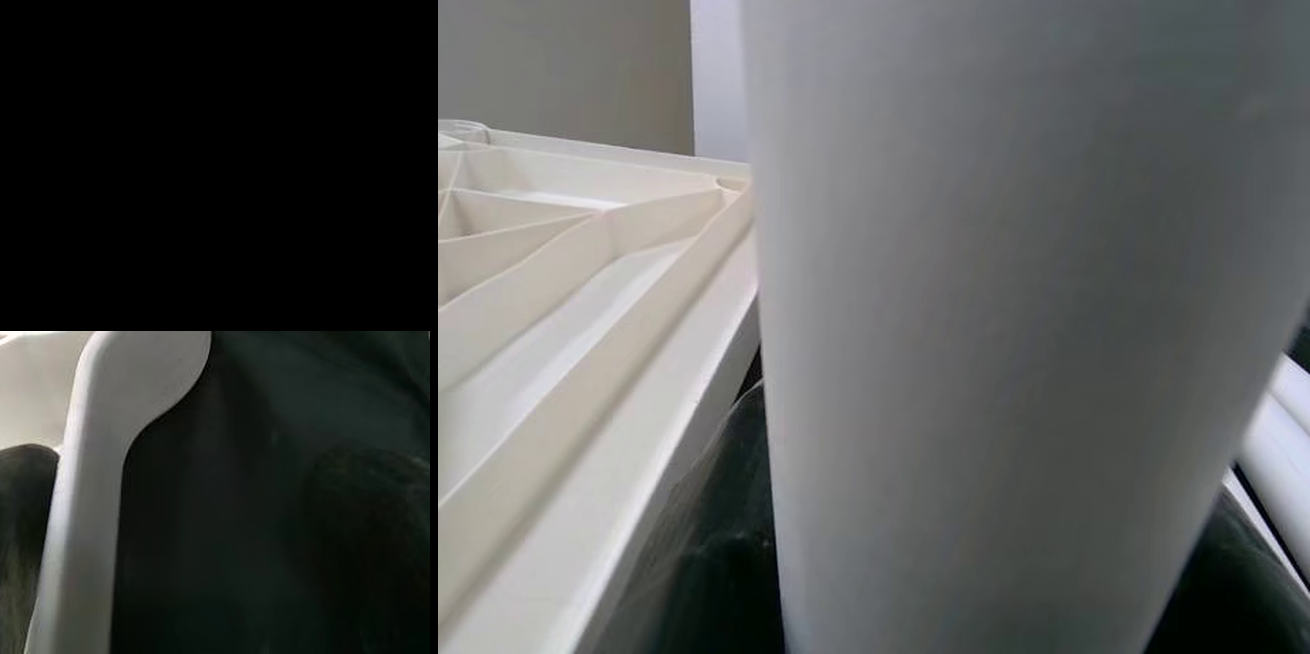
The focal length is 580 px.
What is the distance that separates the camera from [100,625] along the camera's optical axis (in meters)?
0.085

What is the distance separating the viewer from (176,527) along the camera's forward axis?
0.361 feet

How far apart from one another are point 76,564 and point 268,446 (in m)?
0.053

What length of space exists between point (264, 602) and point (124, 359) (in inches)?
1.88

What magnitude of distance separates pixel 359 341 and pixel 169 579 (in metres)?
0.065

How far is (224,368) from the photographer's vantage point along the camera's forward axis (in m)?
0.126

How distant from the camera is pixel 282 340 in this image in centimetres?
12.7

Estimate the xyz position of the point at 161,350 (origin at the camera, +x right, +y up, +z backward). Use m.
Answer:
(-0.010, 0.028, -0.111)

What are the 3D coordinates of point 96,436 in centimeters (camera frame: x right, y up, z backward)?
(-1.9, 0.9, -9.1)

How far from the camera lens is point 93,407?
89 millimetres

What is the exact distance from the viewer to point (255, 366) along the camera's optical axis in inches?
4.87

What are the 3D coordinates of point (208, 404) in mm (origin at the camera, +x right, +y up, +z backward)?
(-1, 19, -125)

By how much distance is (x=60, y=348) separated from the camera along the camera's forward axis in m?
0.101

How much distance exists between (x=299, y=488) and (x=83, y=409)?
46 millimetres

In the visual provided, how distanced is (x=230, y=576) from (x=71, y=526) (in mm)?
38

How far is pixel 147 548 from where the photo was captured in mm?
107

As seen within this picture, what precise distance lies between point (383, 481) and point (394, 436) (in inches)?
1.48

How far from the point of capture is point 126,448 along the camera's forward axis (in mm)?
113
